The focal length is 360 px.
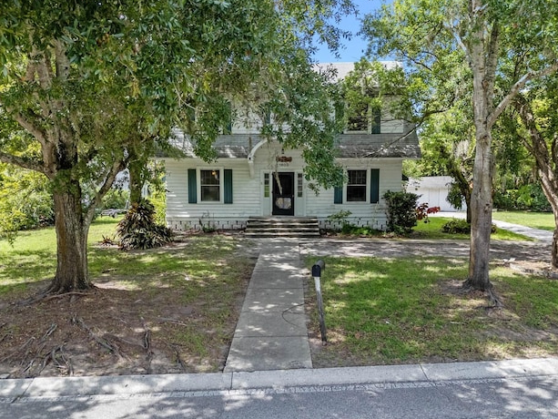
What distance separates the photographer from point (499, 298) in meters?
6.18

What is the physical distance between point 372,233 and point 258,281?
299 inches

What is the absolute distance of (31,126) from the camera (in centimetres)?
574

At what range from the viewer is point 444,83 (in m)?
9.31

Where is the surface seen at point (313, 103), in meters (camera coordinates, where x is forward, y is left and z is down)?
(5.62, -0.54, -1.66)

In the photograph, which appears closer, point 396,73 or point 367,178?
point 396,73

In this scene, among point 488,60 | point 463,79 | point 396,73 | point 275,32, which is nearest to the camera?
point 275,32

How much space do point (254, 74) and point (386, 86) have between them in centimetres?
672

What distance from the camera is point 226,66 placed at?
534 centimetres

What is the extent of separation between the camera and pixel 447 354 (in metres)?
4.34

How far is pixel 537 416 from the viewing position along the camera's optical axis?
3219 mm

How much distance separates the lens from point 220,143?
1436 centimetres

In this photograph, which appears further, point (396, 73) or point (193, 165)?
point (193, 165)

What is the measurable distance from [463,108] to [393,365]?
703 cm

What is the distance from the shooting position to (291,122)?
19.1 ft

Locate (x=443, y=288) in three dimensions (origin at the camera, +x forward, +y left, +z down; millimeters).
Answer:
(6909, -3176, 1517)

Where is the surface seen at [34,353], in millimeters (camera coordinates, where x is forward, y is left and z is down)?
(4446, 2984, 1759)

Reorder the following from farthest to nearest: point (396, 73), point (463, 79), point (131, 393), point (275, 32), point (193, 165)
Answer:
point (193, 165), point (396, 73), point (463, 79), point (275, 32), point (131, 393)

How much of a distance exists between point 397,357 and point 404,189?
448 inches

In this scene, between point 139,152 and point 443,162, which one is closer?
point 139,152

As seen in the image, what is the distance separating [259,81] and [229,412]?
4623mm

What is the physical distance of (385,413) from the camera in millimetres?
3295

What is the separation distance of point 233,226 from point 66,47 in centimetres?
1147
